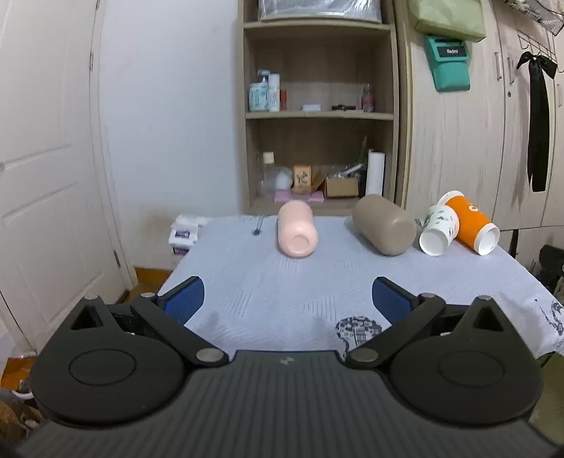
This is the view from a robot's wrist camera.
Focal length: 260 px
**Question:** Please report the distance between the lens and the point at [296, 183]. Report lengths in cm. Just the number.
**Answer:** 100.4

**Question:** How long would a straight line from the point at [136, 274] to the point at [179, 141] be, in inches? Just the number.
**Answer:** 35.3

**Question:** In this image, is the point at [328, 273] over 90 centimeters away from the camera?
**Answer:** No

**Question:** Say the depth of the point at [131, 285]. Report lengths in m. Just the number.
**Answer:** 1.404

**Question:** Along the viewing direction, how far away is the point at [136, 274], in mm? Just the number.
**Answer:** 1447

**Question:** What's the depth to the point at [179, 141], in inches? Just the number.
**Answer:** 44.9

